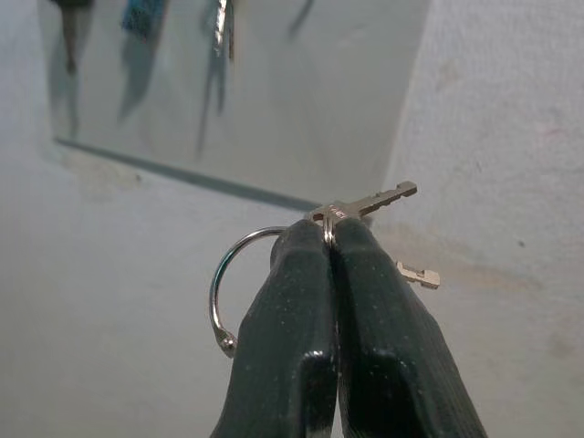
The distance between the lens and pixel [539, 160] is 9.4 in.
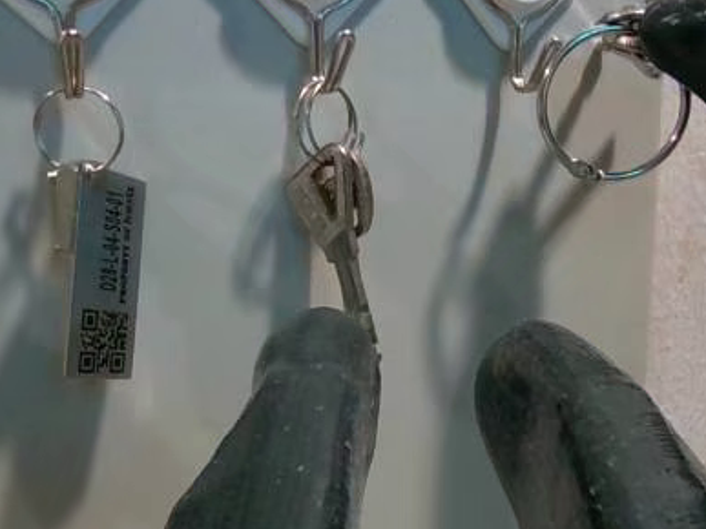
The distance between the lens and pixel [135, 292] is 6.7 in.
